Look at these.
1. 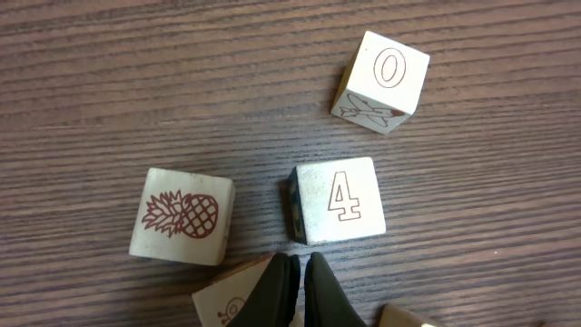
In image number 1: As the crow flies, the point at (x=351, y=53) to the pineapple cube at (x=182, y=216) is 11.9 cm.
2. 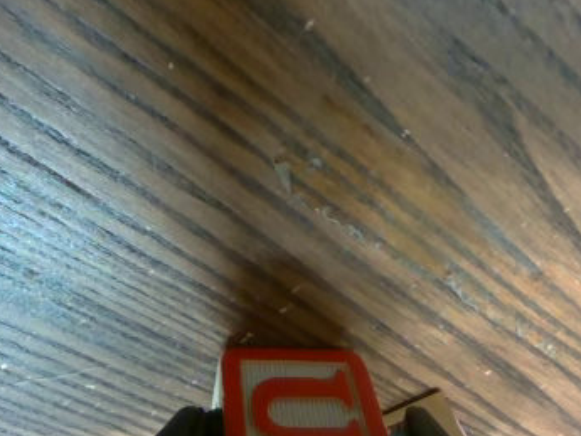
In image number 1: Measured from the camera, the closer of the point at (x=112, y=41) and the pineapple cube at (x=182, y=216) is the pineapple cube at (x=182, y=216).
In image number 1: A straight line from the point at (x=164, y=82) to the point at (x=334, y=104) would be 8.4 cm long.
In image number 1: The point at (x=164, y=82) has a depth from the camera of 14.5 cm.
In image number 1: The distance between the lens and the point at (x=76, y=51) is 14.3 cm.
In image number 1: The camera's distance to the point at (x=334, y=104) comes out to 14.4 cm.
